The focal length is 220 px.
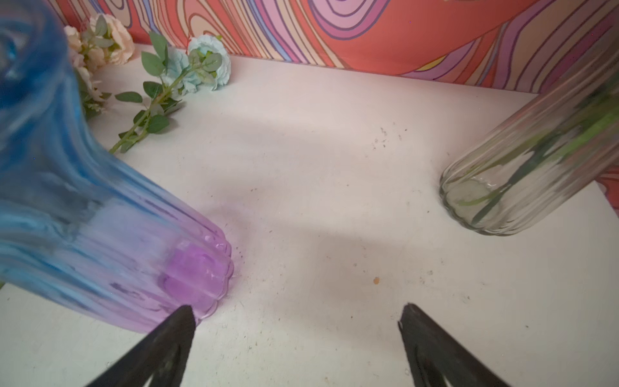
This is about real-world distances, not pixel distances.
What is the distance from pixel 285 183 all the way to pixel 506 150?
9.73 inches

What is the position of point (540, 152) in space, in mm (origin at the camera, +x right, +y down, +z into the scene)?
(219, -34, 194)

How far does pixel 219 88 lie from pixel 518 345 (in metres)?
0.527

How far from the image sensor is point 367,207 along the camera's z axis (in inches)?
11.24

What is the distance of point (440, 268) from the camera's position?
0.247 meters

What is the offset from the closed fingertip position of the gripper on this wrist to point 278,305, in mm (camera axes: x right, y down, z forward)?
(-19, 60, 132)

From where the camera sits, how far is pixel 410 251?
0.842ft

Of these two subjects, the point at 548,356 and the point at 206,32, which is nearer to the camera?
the point at 548,356

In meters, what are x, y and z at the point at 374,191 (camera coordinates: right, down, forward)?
(0.107, -0.002, 0.298)

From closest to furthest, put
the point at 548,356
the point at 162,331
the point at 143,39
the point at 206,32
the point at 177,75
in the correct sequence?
the point at 162,331 → the point at 548,356 → the point at 177,75 → the point at 206,32 → the point at 143,39

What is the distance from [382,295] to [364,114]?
0.276m

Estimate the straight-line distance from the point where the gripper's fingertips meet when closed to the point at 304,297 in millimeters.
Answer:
147

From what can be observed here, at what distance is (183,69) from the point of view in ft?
1.148

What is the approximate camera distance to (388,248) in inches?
10.16

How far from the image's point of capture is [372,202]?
29.0 centimetres

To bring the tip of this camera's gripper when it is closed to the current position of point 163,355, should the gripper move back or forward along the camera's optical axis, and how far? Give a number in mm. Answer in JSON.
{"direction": "back", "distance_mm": 24}

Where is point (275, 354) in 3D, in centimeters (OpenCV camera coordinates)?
(-2.0, 14.4, 20.6)

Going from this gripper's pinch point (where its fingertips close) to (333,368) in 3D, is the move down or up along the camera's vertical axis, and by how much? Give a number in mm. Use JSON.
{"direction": "down", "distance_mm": 103}

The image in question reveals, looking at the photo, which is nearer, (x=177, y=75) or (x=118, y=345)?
(x=118, y=345)

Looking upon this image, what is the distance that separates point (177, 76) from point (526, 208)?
0.491 metres

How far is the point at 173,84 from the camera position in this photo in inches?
14.11

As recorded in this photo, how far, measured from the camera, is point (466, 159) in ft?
0.883

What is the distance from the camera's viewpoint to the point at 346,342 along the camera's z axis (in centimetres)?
21.1

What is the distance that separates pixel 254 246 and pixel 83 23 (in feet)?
2.243

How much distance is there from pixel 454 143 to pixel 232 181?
351mm

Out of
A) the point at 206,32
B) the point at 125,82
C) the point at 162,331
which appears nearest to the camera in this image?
the point at 162,331

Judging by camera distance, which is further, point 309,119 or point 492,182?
point 309,119
